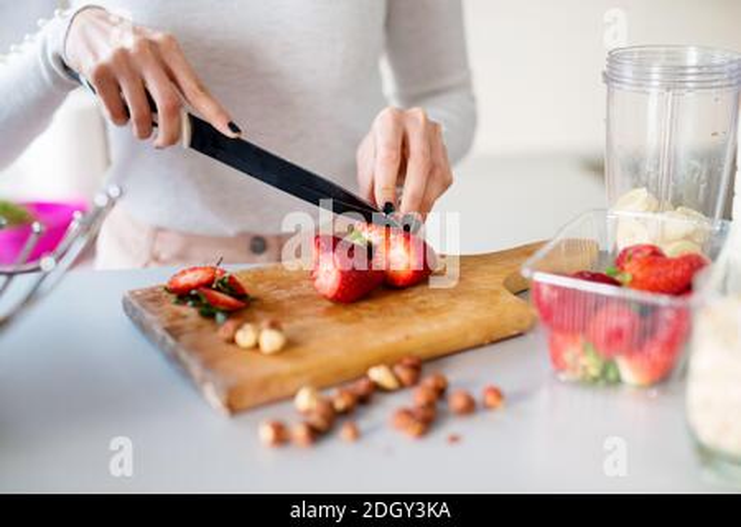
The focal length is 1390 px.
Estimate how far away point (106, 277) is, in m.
1.114
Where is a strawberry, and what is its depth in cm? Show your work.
Pixel: (397, 254)
Opposite edges: (356, 224), (428, 275)
Size in the image = √((428 − 356)² + (275 − 224)²) = 88 px
Real size ≈ 6.6 cm
Distance from the camera = focal length × real size ÷ size in the image = 1390 × 6.6 ÷ 88 = 104.2 cm
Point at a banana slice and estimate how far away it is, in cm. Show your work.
Pixel: (638, 201)
Opposite edges: (615, 203), (657, 200)
Size in the image = √((657 − 615)² + (203 − 200)²) = 42 px
Real size ≈ 3.3 cm
Distance from the camera = focal length × real size ÷ size in the image = 1390 × 3.3 ÷ 42 = 109.2 cm
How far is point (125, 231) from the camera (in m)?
1.238
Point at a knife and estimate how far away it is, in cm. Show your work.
Pixel: (269, 167)
Opposite edges: (68, 71), (400, 226)
Size in the image = √((400 − 68)² + (226 − 71)²) = 366 px
Real size ≈ 26.9 cm
Distance from the camera = focal length × real size ÷ size in the image = 1390 × 26.9 ÷ 366 = 102.2 cm
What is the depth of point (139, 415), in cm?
89.2
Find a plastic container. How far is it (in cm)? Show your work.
Pixel: (610, 310)
Opposite edges: (562, 229), (657, 382)
Size in the image = √((657 − 562)² + (382 − 229)²) = 180 px
Real size ≈ 11.3 cm
Distance from the camera = focal length × real size ÷ size in the image = 1390 × 11.3 ÷ 180 = 87.3 cm
